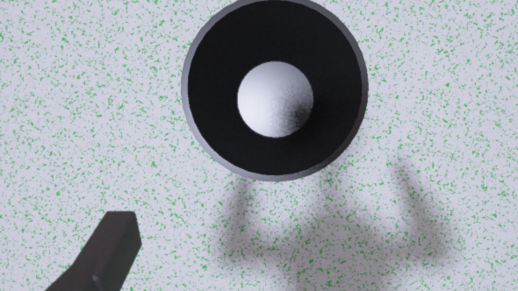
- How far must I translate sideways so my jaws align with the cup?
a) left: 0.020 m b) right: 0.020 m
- a) left: 0.020 m
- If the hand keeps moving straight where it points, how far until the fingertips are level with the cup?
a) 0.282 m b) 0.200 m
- b) 0.200 m
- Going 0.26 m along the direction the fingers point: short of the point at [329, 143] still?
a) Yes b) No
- b) No
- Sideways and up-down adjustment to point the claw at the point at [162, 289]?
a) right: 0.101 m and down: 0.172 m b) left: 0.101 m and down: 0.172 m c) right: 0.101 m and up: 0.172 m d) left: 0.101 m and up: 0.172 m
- b) left: 0.101 m and down: 0.172 m
